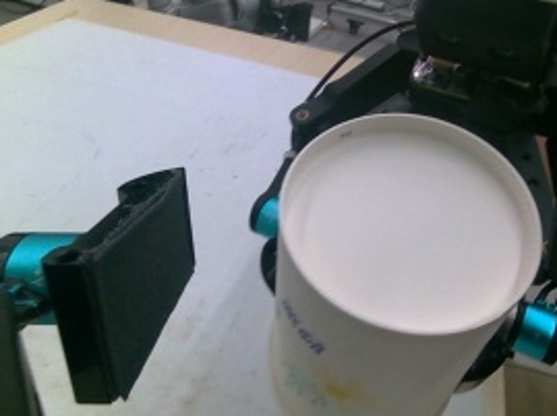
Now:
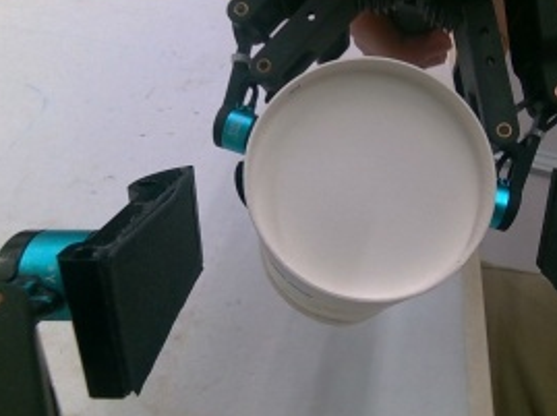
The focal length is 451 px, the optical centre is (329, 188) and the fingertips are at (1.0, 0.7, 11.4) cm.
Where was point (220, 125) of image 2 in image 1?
[257, 210]
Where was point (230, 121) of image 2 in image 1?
[268, 207]
